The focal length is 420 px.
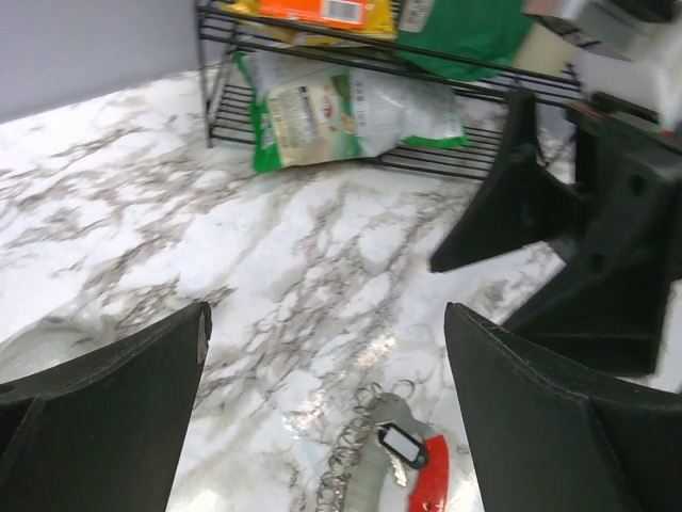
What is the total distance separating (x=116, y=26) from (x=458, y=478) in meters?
0.609

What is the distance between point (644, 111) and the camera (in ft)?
0.570

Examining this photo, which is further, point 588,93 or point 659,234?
point 588,93

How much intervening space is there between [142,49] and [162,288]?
0.331 metres

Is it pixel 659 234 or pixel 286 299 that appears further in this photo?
pixel 286 299

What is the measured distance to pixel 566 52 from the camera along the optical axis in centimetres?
43.7

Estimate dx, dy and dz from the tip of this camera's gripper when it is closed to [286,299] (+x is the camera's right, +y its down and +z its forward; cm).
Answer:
(-5.2, 2.0, 27.4)

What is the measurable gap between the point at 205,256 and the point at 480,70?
344 millimetres

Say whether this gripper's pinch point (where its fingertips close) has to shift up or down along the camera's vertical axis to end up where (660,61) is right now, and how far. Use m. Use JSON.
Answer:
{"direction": "up", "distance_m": 0.096}

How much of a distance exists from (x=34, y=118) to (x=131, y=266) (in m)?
0.245

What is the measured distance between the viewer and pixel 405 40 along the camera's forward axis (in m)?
0.411

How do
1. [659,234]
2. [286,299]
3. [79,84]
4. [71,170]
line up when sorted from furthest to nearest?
[79,84]
[71,170]
[286,299]
[659,234]

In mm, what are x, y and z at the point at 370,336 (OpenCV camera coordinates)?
(26, 75, 418)

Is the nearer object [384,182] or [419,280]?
[419,280]

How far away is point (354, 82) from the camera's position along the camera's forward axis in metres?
0.464

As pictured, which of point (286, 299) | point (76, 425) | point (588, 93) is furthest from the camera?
point (286, 299)

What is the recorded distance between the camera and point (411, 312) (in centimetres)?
44.2

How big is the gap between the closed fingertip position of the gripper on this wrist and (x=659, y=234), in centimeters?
12.6

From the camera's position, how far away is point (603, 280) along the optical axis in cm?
16.5

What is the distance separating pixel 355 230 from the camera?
48.6 centimetres

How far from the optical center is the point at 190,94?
55.8 centimetres

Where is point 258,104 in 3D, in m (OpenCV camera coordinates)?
(-0.097, -0.179, 0.474)

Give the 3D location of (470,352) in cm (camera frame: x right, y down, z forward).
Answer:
(3.7, 2.7, 12.2)

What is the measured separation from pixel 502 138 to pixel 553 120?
1.719 ft

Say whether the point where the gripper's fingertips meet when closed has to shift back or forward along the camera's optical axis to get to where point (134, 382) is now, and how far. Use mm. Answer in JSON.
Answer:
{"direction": "back", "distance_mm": 53}

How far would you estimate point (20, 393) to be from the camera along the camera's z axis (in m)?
0.072

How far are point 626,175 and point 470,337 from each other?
0.301 ft
